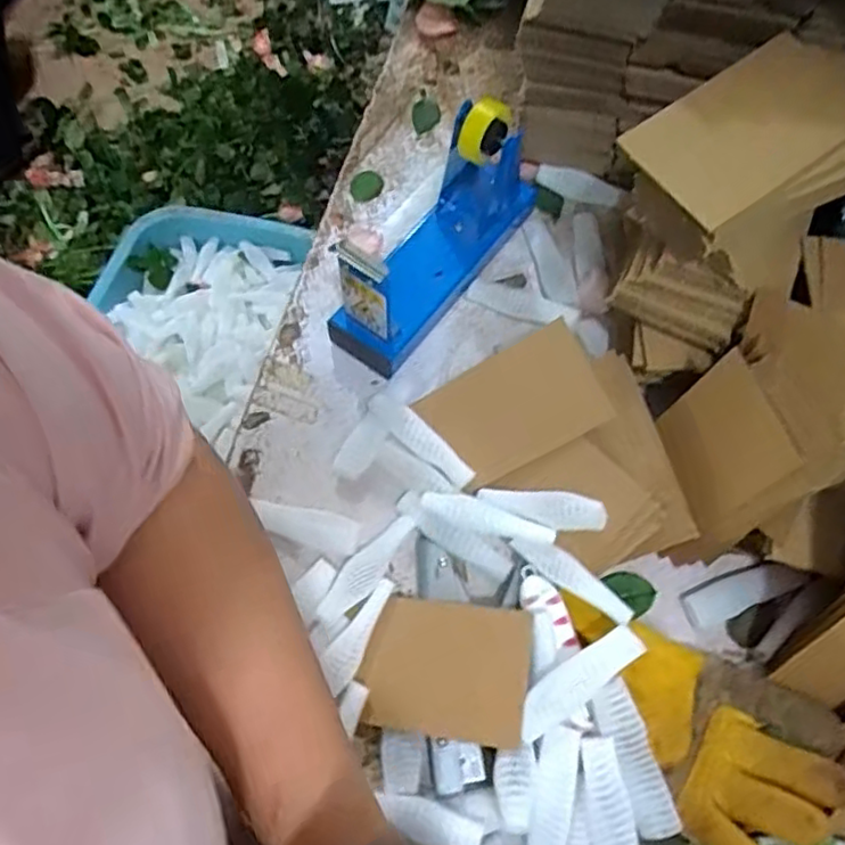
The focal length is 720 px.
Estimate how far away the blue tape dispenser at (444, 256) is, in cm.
54.1
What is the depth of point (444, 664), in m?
0.45
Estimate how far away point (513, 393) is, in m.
0.55
